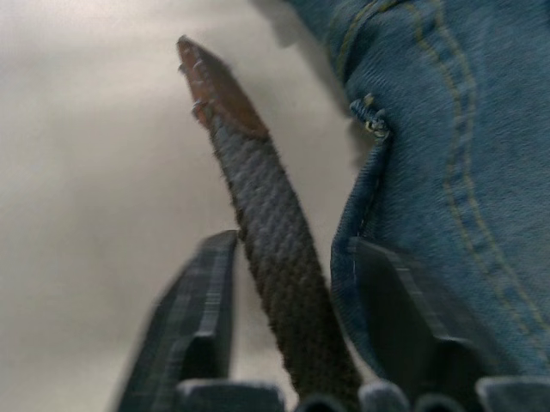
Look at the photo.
How far away from the viewer does the spot at <534, 245> sit?
=> 10.2 cm
How far away from the viewer does the spot at <406, 93> sit?
=> 11.0 cm
How far away from the viewer does the spot at <53, 204> sit?
=> 11.3 cm
How far away from the viewer does the spot at <349, 171> sit?
=> 11.9 cm
How far away from the viewer does the spot at <516, 88> sit?
=> 11.2 cm
How far away from the viewer does the spot at <186, 184> sit?
=> 11.9 cm
